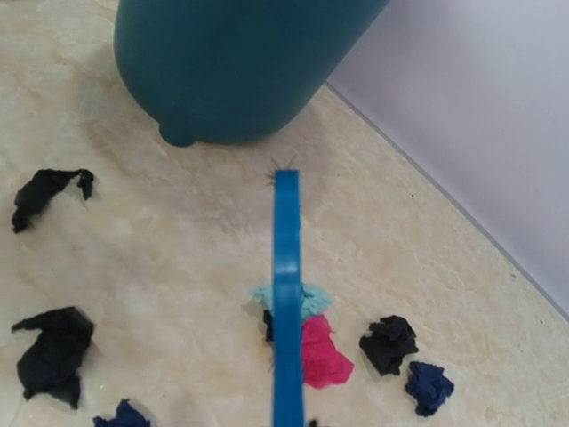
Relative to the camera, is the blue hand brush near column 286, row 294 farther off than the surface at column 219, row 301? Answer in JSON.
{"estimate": false}
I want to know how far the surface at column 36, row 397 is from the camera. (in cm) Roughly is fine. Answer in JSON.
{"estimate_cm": 25}
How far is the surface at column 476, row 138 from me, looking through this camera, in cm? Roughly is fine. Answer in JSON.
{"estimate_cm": 56}
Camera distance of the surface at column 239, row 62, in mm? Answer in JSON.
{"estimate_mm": 332}
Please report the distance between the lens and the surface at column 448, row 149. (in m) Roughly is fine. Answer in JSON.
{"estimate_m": 0.59}
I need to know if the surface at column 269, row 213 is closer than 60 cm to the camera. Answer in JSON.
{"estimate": true}
